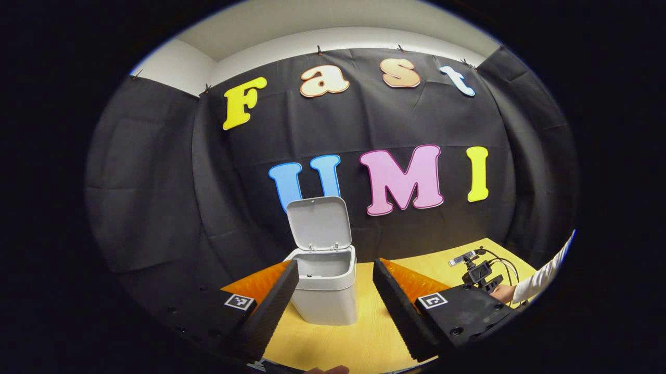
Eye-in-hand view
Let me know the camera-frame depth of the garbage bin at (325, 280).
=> 36.0 cm
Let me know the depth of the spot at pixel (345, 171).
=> 70.9 cm
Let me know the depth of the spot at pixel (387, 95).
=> 60.9 cm
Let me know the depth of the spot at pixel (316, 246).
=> 55.1 cm
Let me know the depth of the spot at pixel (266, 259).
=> 86.4 cm
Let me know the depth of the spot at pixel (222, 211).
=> 77.5 cm
